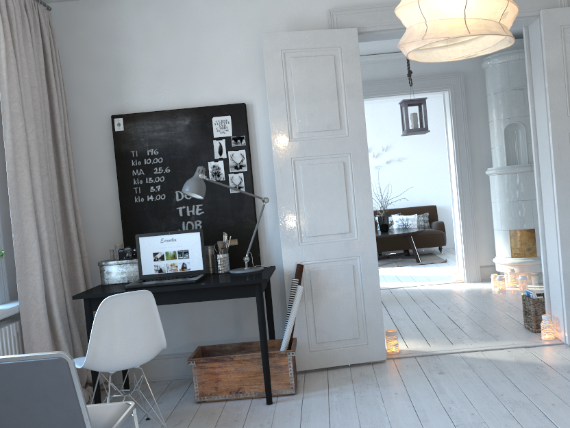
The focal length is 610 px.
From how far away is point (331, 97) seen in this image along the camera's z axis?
4181 mm

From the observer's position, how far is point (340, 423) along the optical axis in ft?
10.6

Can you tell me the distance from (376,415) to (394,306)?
118 inches

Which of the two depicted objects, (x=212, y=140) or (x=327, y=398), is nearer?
(x=327, y=398)

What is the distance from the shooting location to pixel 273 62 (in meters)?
4.14

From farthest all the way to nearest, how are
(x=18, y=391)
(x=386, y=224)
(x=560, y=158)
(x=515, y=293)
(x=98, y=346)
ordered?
(x=386, y=224)
(x=515, y=293)
(x=560, y=158)
(x=98, y=346)
(x=18, y=391)

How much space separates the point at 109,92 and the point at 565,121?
320 centimetres

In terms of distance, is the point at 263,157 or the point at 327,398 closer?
the point at 327,398

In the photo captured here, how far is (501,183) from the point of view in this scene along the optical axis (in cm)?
674

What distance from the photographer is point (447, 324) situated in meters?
5.20

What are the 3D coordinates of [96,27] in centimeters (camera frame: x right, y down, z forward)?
(-134, -133, 437)

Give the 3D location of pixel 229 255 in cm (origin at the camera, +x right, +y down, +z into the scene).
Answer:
(-39, 29, 431)

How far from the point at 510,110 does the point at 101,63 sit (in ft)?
14.6

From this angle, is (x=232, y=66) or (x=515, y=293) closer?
(x=232, y=66)

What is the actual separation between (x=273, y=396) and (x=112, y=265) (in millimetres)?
1344

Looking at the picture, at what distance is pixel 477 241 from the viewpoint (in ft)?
23.8

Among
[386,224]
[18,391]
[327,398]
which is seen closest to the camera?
[18,391]

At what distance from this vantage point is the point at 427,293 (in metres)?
6.80

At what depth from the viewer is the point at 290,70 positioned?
4.16 m

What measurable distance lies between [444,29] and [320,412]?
2457 millimetres

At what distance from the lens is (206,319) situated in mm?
4391

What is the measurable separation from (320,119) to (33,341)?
2280mm

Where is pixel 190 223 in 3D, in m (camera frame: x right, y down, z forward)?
(-0.67, 0.07, 4.32)
